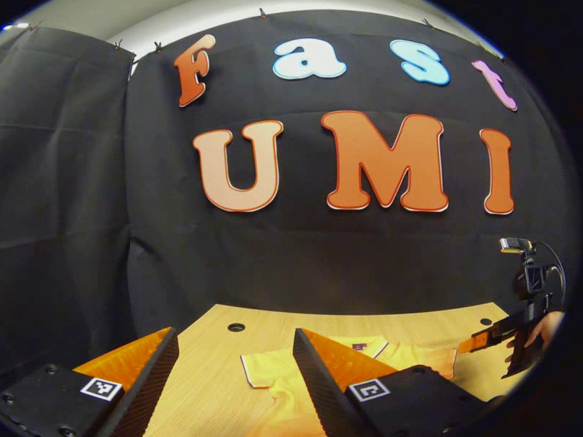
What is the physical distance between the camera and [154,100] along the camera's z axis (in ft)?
2.33

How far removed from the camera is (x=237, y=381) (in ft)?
1.25

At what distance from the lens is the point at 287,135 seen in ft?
2.19

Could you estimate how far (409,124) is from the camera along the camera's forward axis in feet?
1.92

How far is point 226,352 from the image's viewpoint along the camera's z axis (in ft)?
1.61

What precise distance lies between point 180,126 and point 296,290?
0.79 m

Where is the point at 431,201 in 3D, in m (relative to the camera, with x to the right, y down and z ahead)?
(0.422, -0.064, 0.594)

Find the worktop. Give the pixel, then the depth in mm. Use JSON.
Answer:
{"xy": [206, 401], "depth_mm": 299}

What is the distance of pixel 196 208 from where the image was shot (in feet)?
2.47

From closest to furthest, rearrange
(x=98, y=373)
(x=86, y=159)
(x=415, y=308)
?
(x=98, y=373), (x=86, y=159), (x=415, y=308)

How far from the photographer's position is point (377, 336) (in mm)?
544

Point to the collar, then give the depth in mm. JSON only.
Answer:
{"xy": [363, 345], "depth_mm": 516}

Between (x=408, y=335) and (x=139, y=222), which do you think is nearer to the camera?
(x=408, y=335)

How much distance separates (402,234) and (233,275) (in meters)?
0.57

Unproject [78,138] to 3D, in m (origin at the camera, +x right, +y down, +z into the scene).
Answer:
(-0.671, -0.333, 0.476)

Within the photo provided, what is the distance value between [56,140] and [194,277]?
29.37 inches

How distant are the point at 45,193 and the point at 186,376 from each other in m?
0.69

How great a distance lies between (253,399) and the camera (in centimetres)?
32.4

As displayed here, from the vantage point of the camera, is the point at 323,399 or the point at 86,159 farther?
the point at 86,159
